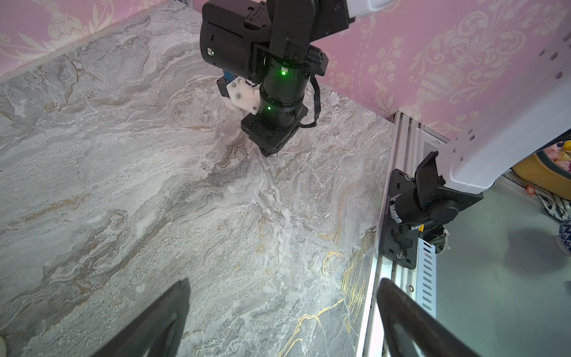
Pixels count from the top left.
How far back from the lens is the spot at (x=342, y=313) (inches)? Number only.
=> 12.3
The spot at (x=297, y=217): more than 8in from the lens or not? (yes/no)
=> Yes.
Verify: the spot at (x=293, y=81) has smaller depth from the camera than the spot at (x=287, y=225). (yes/no)
=> Yes.
am i right that the spot at (x=475, y=112) is further from camera than the spot at (x=121, y=43)
(yes/no)
=> Yes.
Please give distance of the spot at (x=293, y=81) from the spot at (x=485, y=211). In inches, please. Number only.
=> 22.9
